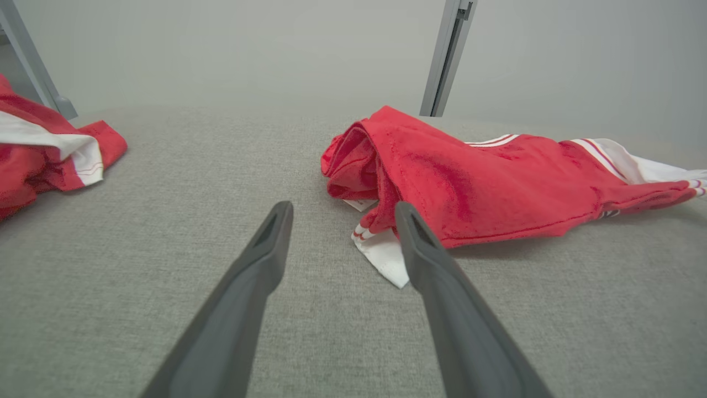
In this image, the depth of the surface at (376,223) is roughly 16.8cm.
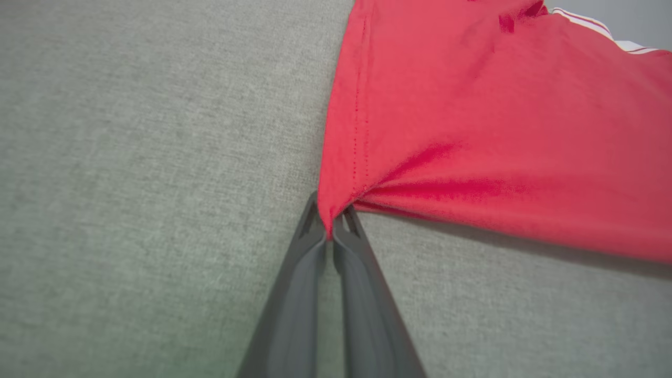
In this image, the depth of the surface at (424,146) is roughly 12.6cm.
